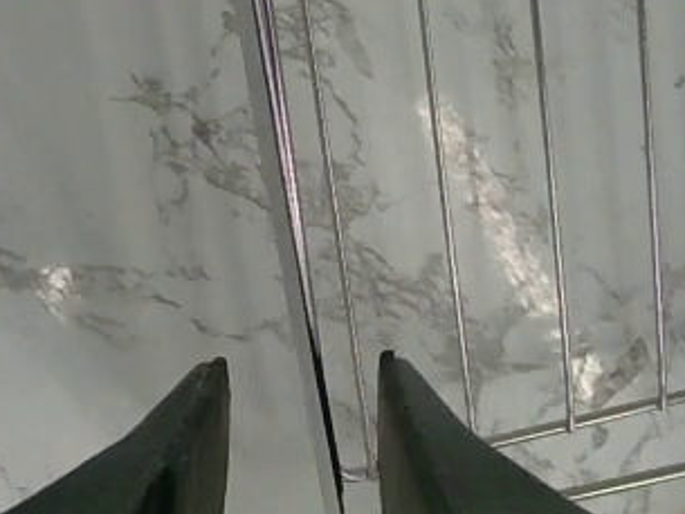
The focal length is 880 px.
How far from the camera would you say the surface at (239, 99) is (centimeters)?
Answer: The surface at (239, 99) sits about 24.2 centimeters away.
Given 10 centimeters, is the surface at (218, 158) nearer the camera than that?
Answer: nope
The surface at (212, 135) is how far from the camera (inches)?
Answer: Its depth is about 9.5 inches.
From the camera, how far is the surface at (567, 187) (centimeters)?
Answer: Estimated at 26.9 centimeters.
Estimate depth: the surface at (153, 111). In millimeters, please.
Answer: 237 millimeters, roughly.
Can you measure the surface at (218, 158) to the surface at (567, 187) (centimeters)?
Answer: About 10.6 centimeters.
